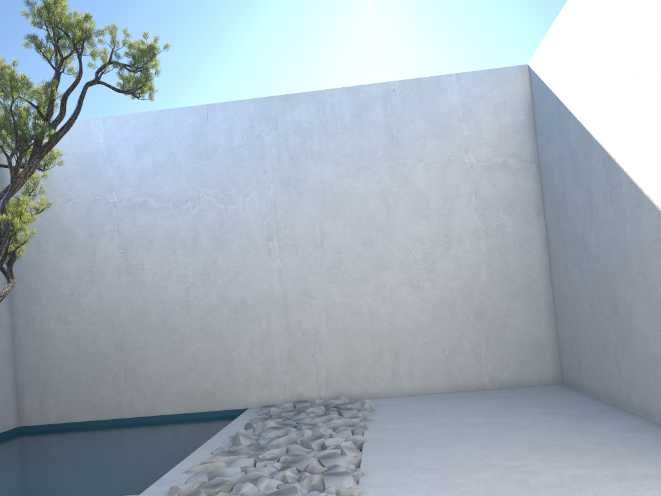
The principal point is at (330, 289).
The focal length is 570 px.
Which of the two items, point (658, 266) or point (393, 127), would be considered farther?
point (393, 127)

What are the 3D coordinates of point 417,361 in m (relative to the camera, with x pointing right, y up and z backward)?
(0.75, -0.62, -4.94)

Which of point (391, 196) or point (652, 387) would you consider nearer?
point (652, 387)

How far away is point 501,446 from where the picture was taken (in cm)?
299

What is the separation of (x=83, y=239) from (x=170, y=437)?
2.10 m

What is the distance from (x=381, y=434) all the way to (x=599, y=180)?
2.13 metres

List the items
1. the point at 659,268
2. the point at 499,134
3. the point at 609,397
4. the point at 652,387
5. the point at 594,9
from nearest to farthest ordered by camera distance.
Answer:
the point at 659,268 → the point at 652,387 → the point at 594,9 → the point at 609,397 → the point at 499,134

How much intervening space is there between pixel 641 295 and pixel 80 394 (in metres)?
4.57

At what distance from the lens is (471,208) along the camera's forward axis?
16.2ft

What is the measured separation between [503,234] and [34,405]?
448cm

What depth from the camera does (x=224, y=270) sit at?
16.7 ft

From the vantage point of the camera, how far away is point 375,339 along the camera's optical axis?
16.3 ft

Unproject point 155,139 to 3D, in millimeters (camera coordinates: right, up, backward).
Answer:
(-1589, 1361, -5197)

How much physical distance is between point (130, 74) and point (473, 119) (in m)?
3.05

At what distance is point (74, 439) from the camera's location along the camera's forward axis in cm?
459

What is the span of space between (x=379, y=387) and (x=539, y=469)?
247 centimetres

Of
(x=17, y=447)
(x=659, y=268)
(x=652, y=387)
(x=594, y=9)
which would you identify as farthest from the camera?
(x=17, y=447)

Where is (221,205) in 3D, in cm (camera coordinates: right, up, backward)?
(-98, 75, -512)

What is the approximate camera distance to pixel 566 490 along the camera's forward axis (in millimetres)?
2249

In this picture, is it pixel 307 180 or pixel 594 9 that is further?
pixel 307 180

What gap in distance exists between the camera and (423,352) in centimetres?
494

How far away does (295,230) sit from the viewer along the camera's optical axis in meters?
5.06

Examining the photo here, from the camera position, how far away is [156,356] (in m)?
5.13
